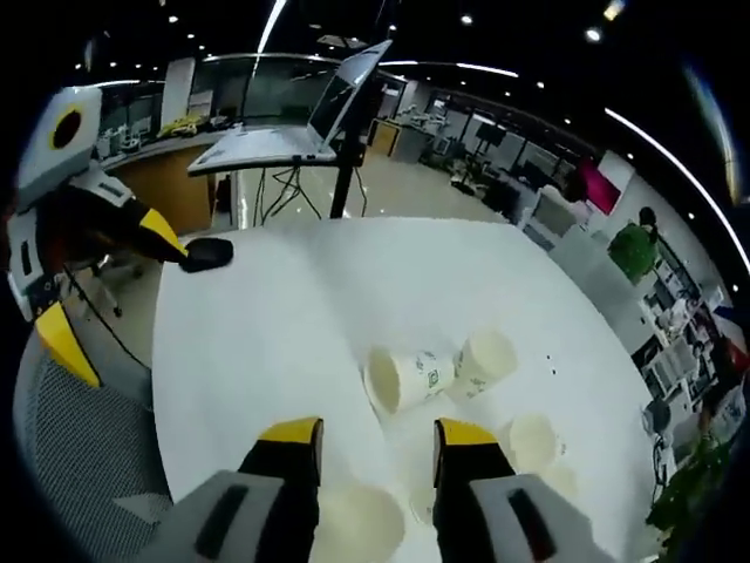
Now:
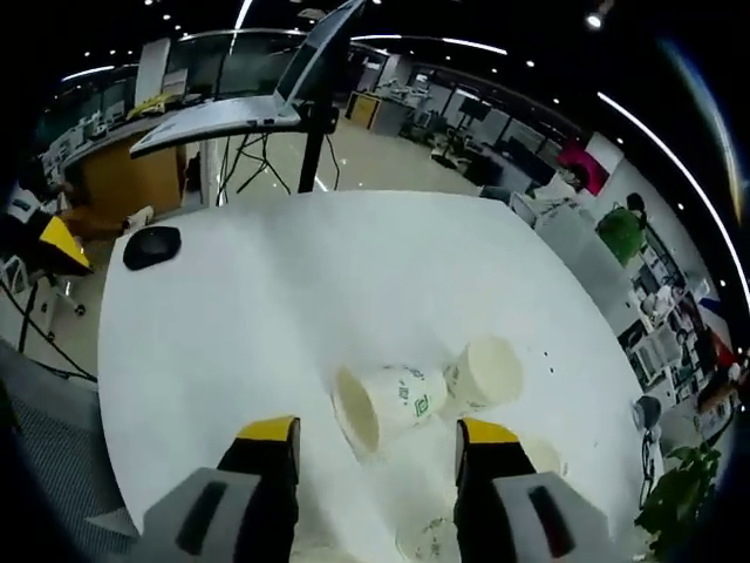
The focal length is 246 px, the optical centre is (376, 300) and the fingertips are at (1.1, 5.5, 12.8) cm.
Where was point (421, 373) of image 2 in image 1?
[433, 355]
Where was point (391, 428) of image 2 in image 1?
[409, 394]
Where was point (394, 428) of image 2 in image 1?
[410, 394]
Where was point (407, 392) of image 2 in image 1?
[422, 365]
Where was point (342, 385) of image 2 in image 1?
[373, 359]
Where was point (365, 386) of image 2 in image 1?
[391, 354]
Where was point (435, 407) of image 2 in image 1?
[444, 385]
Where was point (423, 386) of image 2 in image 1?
[434, 364]
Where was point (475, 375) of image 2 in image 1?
[476, 356]
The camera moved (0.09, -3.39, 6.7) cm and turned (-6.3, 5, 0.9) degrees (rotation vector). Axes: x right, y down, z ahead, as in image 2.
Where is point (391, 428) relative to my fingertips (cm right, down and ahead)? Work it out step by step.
Match in image 1: (409, 394)
Lens distortion: too large to triangulate
Depth ≈ 16.2 cm
Right of the camera ≈ 1.1 cm
Down from the camera ≈ 9.3 cm
Offset = (right, down, depth) − fingertips = (1.1, 9.3, 16.2) − (1.1, 5.5, 12.8) = (0.0, 3.8, 3.4) cm
Is that point where the fingertips would close? no
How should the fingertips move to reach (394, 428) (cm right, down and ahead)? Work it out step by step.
Match in image 1: (410, 394)
Lens distortion: too large to triangulate
Depth ≈ 16.5 cm
Right of the camera ≈ 1.3 cm
Down from the camera ≈ 9.5 cm
Offset = (right, down, depth) − fingertips = (1.3, 9.5, 16.5) − (1.1, 5.5, 12.8) = (0.2, 4.0, 3.7) cm
Is that point where the fingertips would close? no
